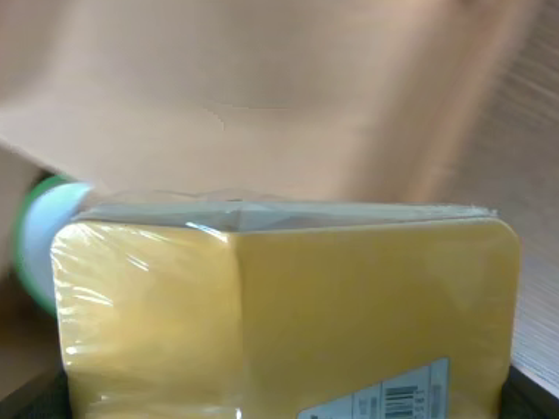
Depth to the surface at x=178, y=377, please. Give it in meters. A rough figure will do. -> 0.08m.
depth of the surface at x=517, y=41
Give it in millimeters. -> 263mm.
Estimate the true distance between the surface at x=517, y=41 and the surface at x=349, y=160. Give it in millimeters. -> 146mm.
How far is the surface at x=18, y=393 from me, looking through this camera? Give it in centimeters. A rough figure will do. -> 8cm.
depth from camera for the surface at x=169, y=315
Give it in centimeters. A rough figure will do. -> 8cm.
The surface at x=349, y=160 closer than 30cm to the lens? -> Yes.
